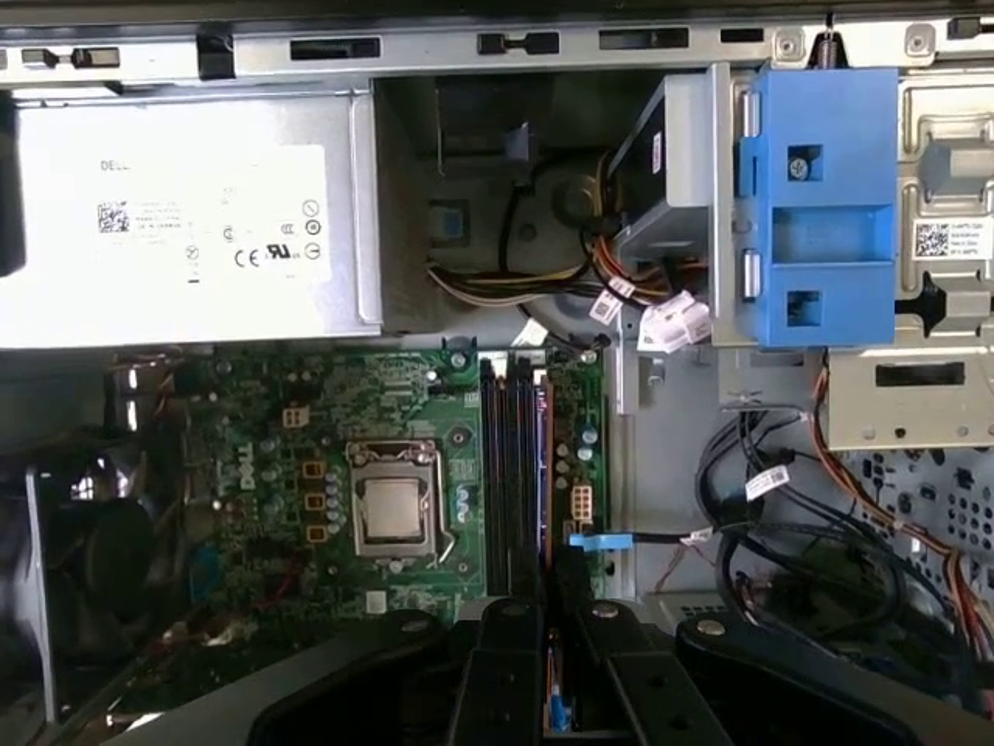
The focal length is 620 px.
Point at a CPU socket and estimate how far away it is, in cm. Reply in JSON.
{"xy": [398, 505], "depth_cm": 34.4}
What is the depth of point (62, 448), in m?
0.233
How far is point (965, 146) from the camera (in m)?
0.186
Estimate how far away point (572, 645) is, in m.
0.116
